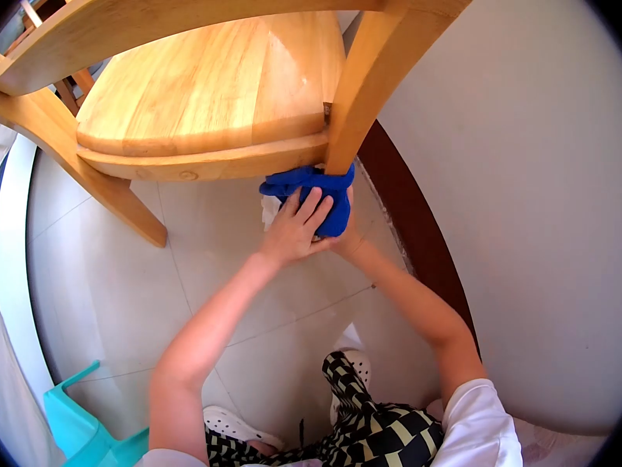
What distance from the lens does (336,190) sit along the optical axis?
0.941 ft

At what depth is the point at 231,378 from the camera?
0.523 m

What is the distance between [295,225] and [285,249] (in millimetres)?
39

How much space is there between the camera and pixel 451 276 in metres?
0.505

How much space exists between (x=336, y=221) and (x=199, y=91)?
0.785 ft

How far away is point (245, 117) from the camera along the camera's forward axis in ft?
0.735

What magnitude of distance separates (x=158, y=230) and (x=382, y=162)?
2.008 feet

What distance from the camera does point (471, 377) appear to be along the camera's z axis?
224 mm

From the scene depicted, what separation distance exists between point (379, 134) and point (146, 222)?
0.614 meters

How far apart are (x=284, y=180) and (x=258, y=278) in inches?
5.54

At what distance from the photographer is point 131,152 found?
0.683 feet

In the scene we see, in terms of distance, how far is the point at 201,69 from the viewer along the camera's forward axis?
0.775ft

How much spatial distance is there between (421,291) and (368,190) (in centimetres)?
41.5

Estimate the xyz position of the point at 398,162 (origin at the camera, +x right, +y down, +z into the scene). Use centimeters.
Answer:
(21.9, -17.7, 55.4)

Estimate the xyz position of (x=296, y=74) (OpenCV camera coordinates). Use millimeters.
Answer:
(-16, -197, 251)

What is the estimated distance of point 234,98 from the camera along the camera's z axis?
0.751 ft

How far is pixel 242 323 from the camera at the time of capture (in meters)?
0.677

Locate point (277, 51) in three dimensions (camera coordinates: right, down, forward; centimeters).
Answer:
(-4.3, -25.1, 26.0)
